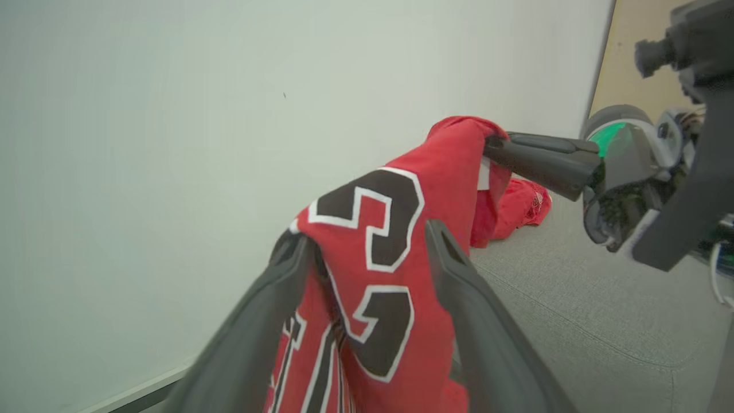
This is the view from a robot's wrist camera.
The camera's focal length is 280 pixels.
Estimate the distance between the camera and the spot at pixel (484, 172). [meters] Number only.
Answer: 0.197
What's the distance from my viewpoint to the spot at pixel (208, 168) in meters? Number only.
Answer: 0.503
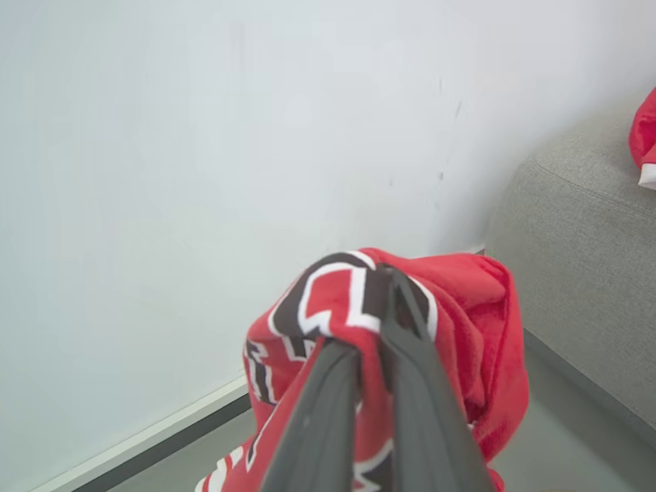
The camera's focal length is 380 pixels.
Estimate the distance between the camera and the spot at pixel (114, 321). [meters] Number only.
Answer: 0.420
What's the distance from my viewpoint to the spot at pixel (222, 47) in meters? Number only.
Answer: 0.351
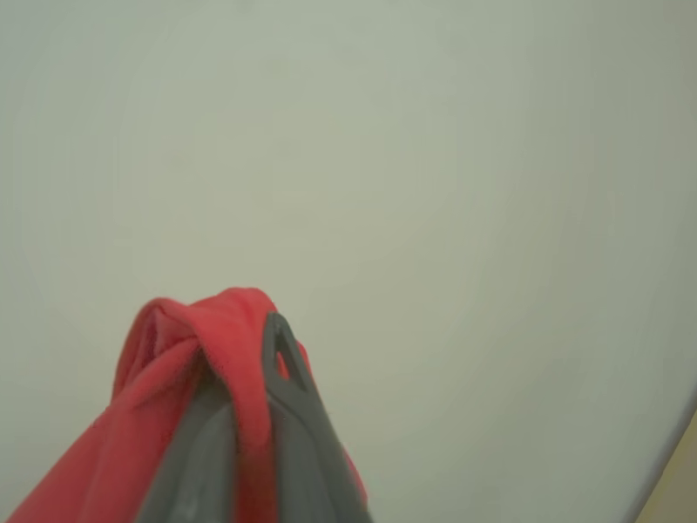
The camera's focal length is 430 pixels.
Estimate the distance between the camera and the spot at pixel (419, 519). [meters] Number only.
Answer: 0.624
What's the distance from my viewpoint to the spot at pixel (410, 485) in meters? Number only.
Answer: 0.607
